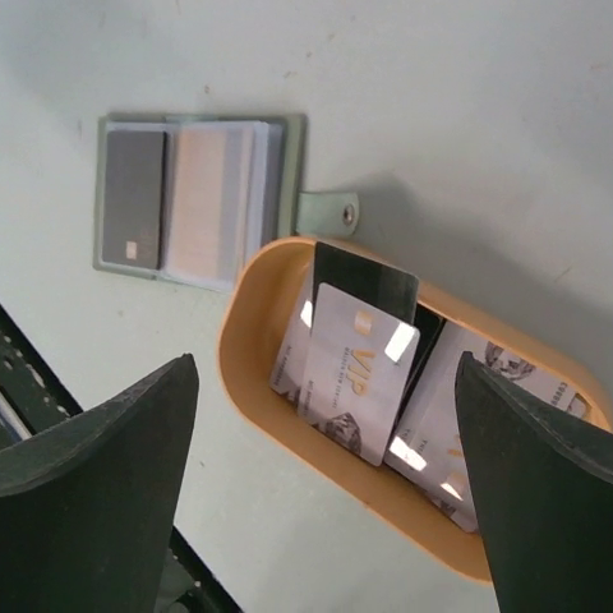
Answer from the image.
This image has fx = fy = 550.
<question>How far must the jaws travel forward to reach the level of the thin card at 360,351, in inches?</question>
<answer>approximately 2.6 inches</answer>
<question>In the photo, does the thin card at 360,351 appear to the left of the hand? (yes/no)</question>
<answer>no</answer>
